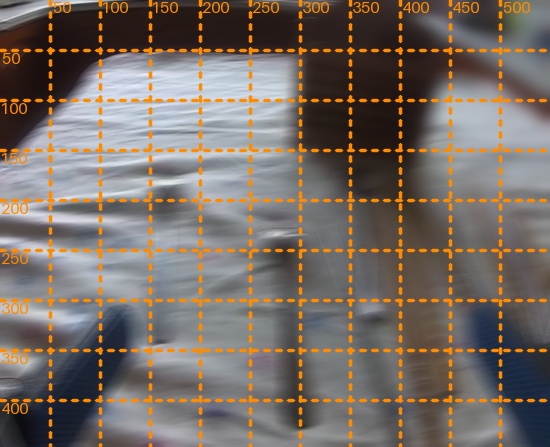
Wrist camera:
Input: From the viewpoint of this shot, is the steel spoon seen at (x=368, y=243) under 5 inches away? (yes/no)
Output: no
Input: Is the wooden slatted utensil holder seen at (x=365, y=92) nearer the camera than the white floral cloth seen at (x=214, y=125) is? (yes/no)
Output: yes
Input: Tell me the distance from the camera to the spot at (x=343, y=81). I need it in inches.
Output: 15.0
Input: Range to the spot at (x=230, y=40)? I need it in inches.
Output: 51.9
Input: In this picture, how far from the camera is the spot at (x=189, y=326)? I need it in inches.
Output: 9.1
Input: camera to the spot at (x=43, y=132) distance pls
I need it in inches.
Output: 16.6
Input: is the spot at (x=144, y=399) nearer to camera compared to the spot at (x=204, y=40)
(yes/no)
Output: yes
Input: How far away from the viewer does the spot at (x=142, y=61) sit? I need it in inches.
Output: 25.7
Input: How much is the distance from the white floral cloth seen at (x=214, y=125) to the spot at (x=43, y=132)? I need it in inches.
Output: 8.4
